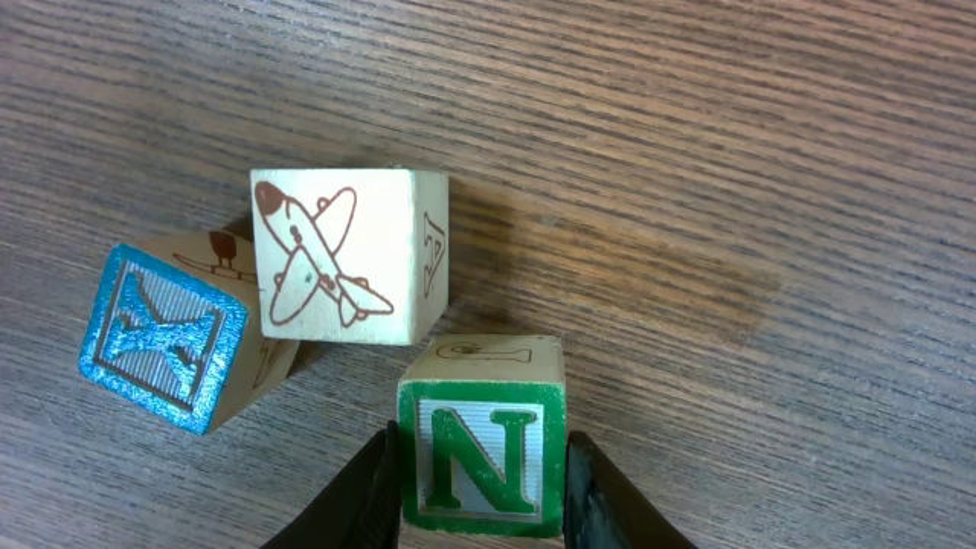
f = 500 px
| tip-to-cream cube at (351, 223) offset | left: 2 cm / up: 4 cm / forward: 1 cm |
